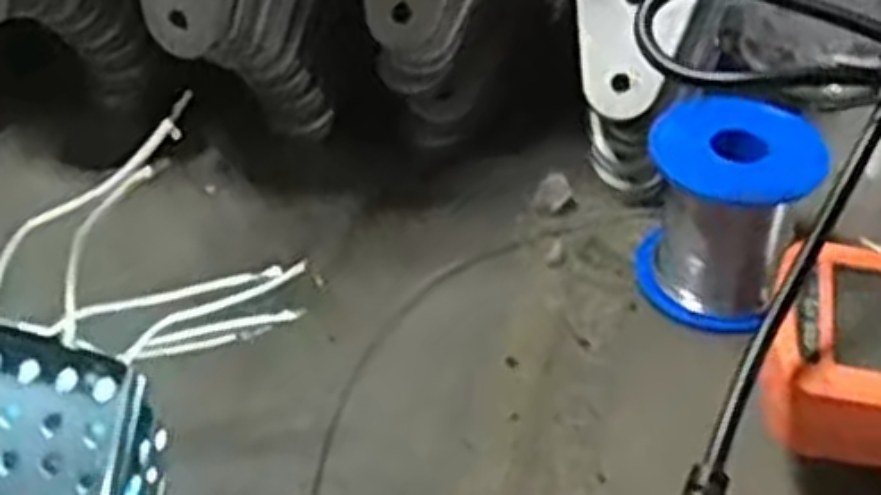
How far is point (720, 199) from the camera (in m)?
0.429
